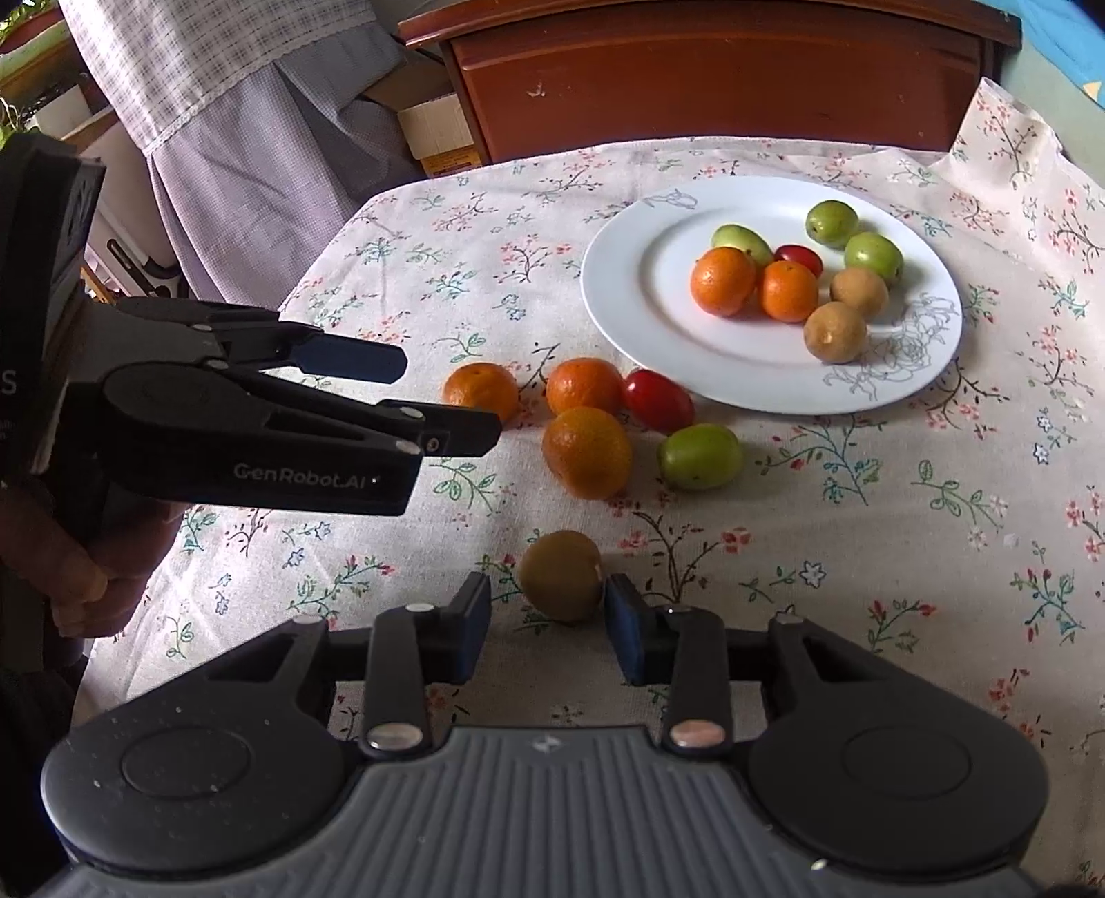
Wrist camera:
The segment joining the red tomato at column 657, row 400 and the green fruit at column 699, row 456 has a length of 3.0cm.
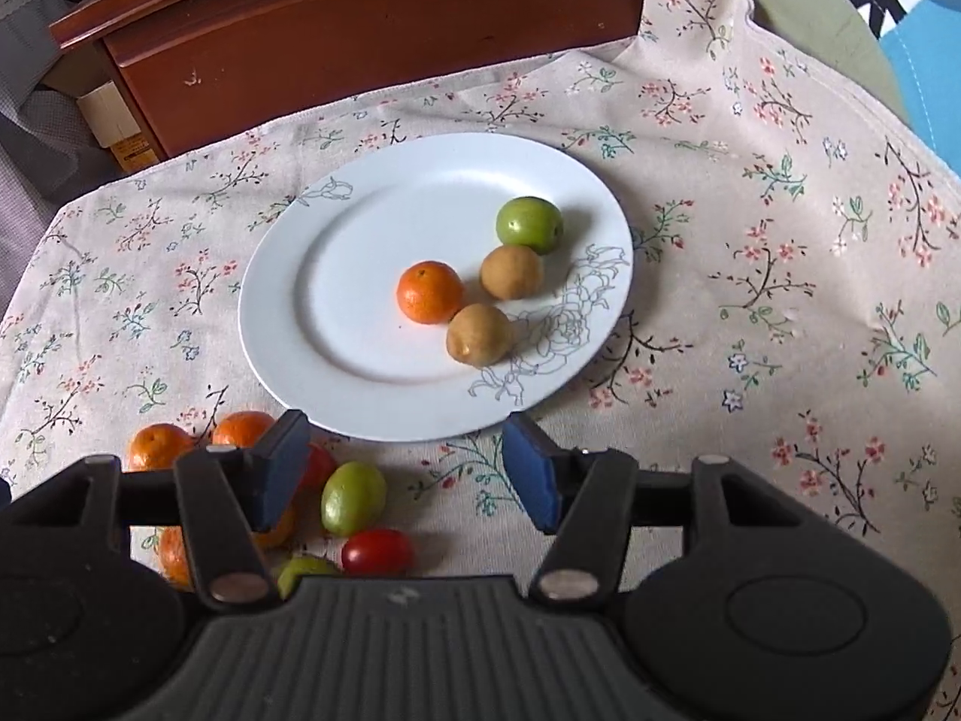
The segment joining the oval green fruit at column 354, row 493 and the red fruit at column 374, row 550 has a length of 2.4cm.
